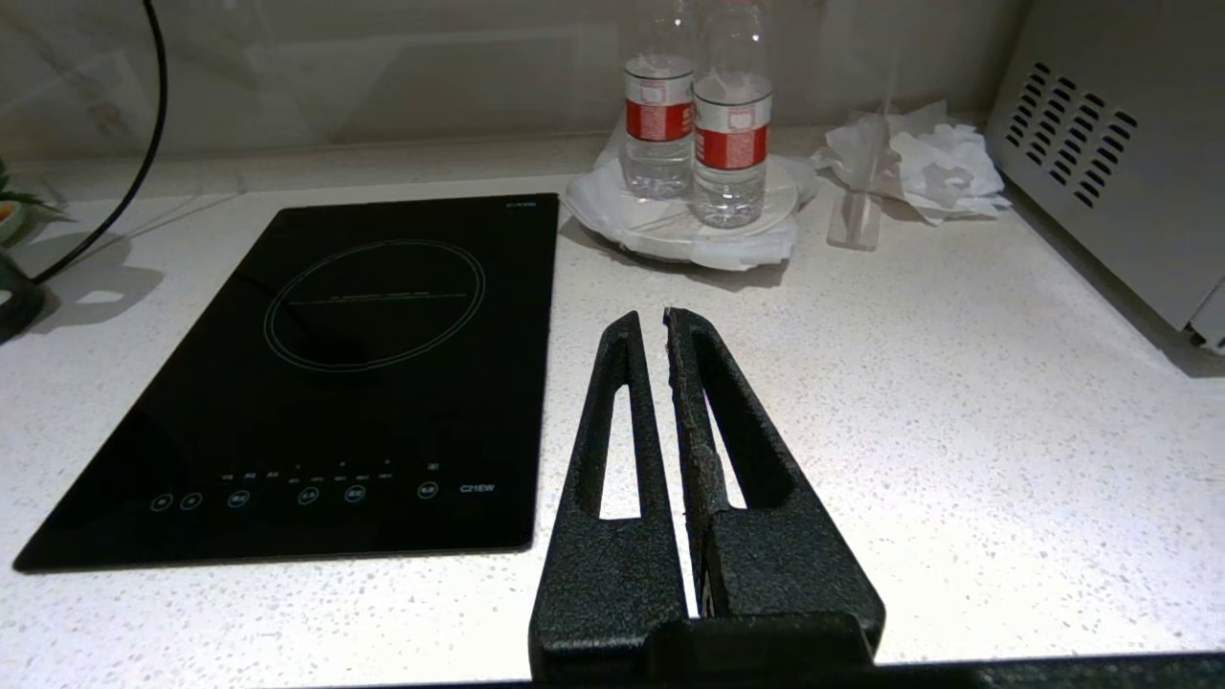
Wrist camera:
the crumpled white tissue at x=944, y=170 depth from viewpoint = 59.6 centimetres
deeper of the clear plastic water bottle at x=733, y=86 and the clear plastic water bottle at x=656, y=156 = the clear plastic water bottle at x=656, y=156
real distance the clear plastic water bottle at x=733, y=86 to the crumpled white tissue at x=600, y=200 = 15.6 centimetres
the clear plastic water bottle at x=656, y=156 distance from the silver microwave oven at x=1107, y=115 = 37.0 centimetres
